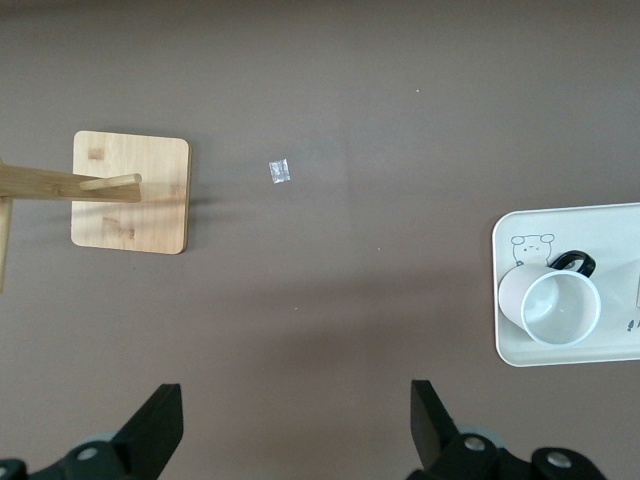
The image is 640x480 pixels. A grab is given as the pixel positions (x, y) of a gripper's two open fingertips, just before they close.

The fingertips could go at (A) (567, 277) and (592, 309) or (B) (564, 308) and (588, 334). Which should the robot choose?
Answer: B

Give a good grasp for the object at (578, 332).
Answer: [[559, 294], [601, 292]]

